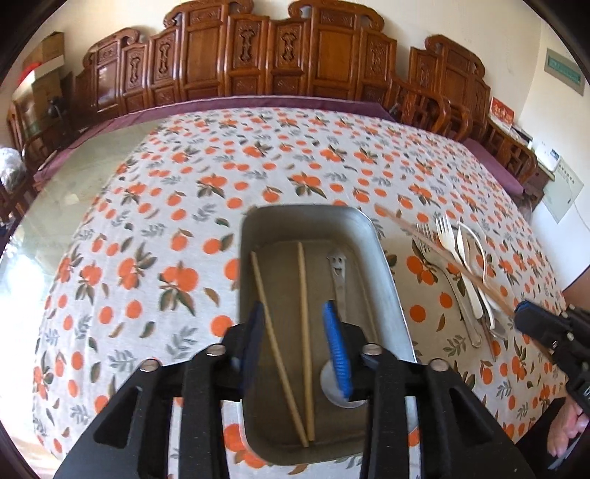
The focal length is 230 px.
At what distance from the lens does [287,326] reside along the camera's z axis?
7.60 inches

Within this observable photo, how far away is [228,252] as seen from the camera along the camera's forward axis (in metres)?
0.24

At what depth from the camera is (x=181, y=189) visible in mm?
297

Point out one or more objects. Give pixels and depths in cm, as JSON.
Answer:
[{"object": "metal spoon", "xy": [340, 280], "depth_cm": 22.4}, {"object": "metal tray", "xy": [383, 266], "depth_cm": 18.1}]

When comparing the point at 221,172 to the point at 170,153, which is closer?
the point at 221,172

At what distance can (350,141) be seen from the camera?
0.42 meters

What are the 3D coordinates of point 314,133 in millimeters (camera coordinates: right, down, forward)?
(41, -248, 434)

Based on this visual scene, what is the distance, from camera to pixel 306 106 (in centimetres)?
86.3

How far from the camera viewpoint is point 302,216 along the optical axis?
221mm

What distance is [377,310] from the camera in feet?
0.65

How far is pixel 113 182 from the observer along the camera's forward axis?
0.31m

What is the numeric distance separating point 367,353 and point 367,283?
0.15m

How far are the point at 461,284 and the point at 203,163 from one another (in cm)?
42.7

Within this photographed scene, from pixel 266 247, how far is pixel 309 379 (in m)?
0.14

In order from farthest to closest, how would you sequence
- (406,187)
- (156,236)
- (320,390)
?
1. (406,187)
2. (156,236)
3. (320,390)

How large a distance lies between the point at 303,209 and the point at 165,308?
0.17m

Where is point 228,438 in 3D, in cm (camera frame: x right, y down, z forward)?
(-5.3, 14.9, 12.9)

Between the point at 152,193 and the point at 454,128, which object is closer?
the point at 152,193
